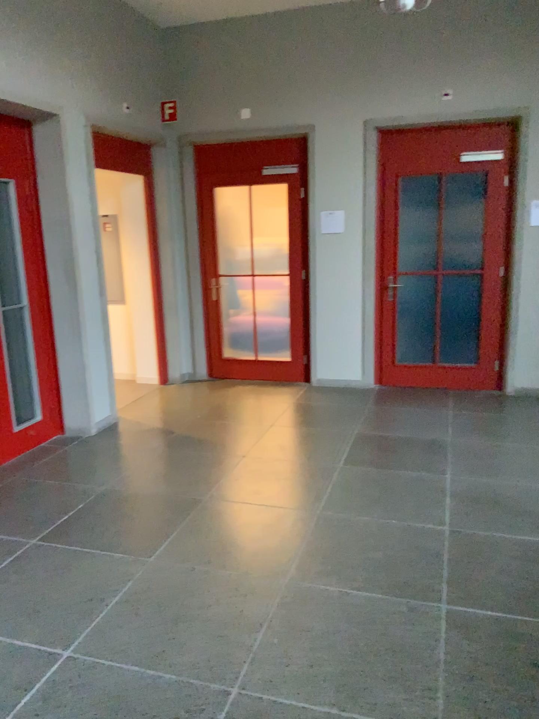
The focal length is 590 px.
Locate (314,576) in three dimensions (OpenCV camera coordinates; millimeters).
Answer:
(211, 1024, 2715)

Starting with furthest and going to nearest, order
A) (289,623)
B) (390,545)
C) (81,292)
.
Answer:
(81,292)
(390,545)
(289,623)

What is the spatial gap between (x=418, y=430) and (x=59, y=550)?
8.98ft

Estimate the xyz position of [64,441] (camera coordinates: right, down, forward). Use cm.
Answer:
(-156, 68, 455)

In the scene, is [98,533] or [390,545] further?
[98,533]

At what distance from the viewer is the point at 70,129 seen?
429 centimetres

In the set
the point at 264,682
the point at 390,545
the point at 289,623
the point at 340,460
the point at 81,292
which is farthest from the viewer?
the point at 81,292

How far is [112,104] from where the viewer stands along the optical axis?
4.88 metres

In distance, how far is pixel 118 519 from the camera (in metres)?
3.29

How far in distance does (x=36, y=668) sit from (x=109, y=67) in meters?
4.33

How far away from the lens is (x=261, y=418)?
16.1 ft

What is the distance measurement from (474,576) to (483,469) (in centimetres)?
124

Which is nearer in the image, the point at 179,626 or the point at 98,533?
the point at 179,626

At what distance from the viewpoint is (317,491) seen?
3570 millimetres

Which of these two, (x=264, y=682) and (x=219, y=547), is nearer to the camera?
(x=264, y=682)

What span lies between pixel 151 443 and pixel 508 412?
2879 millimetres

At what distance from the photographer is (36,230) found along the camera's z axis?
434 cm

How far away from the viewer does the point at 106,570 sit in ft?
9.20

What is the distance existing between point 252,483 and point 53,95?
2.98 meters

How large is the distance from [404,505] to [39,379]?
2880mm

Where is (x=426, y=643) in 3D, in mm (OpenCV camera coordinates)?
(602, 1107, 2258)

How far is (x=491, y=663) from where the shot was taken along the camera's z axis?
7.05ft

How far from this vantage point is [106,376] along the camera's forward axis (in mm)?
4867
